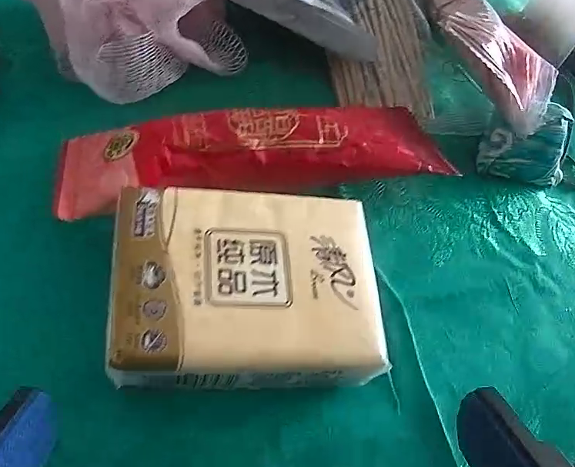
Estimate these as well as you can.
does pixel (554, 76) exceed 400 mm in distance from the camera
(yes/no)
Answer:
No.
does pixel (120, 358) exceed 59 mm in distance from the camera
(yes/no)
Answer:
Yes.
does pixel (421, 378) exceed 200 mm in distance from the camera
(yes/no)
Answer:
No.
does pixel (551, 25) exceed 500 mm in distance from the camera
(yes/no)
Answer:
No.
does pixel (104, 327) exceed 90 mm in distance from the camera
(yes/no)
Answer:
Yes.
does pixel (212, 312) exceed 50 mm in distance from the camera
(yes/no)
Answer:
Yes.
